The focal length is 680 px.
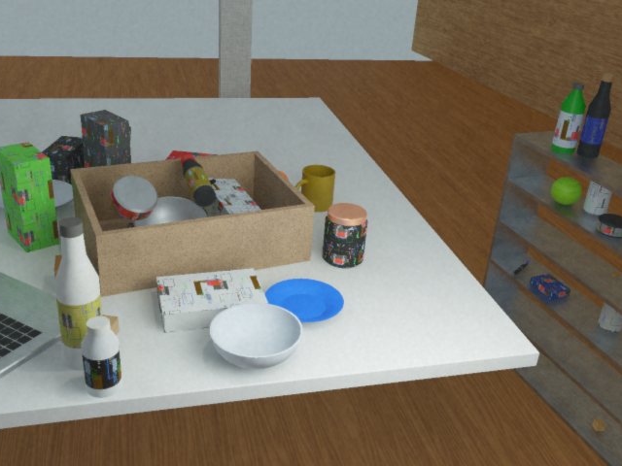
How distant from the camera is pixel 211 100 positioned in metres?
2.249

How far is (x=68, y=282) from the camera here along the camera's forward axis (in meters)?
0.946

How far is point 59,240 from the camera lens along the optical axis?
1353 mm

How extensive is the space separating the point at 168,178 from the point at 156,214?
0.128 metres

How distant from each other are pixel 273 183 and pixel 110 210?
13.61 inches

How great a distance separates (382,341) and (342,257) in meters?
0.235

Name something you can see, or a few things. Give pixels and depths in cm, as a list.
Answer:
- jar (345, 235): 128.7 cm
- mug (318, 185): 151.6 cm
- box (105, 139): 147.5 cm
- bowl (256, 335): 110.4 cm

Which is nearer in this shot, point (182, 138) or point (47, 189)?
point (47, 189)

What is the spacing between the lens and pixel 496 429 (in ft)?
6.453

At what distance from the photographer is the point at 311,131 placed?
203.9 cm

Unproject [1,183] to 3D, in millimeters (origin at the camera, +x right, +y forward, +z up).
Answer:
(-593, 1312, 94)

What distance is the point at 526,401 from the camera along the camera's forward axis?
2.085 m

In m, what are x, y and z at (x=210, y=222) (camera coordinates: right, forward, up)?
(-0.179, 1.211, 0.018)

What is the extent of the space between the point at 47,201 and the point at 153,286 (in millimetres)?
273

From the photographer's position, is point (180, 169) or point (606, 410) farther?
point (606, 410)

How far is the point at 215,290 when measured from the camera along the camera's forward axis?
1.161m

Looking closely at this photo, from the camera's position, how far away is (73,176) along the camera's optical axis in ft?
4.393
